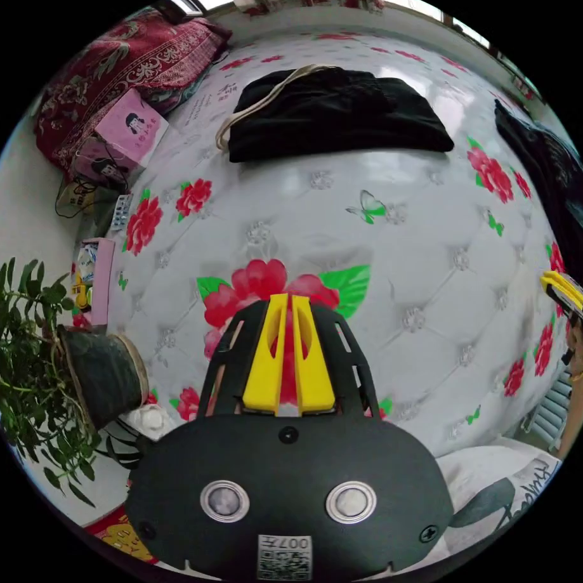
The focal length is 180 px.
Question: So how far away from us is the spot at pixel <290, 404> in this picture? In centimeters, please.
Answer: 19.1

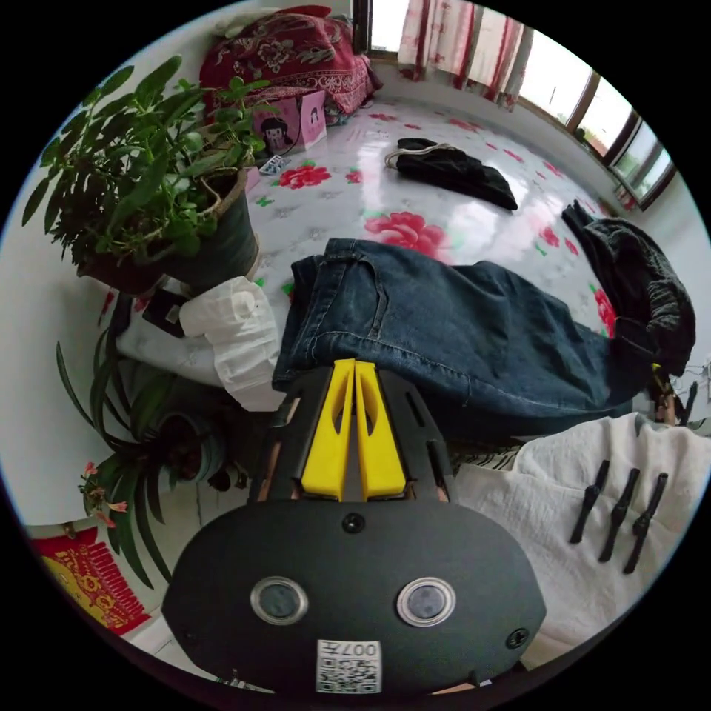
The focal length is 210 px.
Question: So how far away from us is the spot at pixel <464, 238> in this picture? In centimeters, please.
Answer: 33.6

